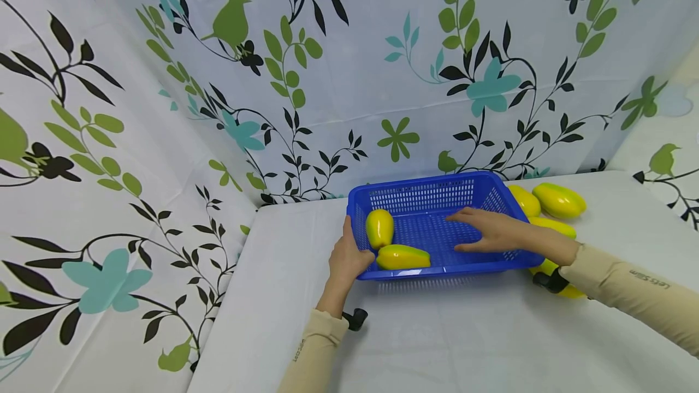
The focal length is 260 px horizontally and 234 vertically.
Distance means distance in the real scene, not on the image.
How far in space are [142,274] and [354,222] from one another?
1.275ft

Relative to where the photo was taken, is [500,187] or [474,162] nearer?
[500,187]

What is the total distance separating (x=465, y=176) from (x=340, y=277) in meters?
0.392

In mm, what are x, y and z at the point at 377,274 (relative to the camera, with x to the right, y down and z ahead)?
(44, 162, 488)

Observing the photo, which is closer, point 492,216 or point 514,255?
point 492,216

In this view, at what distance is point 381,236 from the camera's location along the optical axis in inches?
23.40

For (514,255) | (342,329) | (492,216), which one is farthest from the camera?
(514,255)

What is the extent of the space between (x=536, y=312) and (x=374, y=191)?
41.1 cm

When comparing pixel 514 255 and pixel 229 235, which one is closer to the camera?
pixel 514 255

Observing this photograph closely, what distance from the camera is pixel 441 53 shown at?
501 mm

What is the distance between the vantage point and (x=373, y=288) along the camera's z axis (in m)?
0.560

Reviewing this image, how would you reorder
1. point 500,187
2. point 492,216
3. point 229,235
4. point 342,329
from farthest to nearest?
point 229,235 → point 500,187 → point 492,216 → point 342,329

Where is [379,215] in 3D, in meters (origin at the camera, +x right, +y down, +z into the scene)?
(0.060, 0.052, 0.622)

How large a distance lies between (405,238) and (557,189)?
36.0cm

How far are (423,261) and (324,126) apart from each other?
0.396 metres

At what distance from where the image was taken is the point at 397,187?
64.4cm

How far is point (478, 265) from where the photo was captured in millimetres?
548

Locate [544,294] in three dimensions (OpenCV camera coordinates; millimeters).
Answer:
(351, 203, 486)

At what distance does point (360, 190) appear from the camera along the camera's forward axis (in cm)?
64.5

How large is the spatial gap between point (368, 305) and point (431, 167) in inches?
16.32

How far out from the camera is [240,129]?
614 mm

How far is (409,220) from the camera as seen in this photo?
2.196 feet

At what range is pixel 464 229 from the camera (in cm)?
62.7
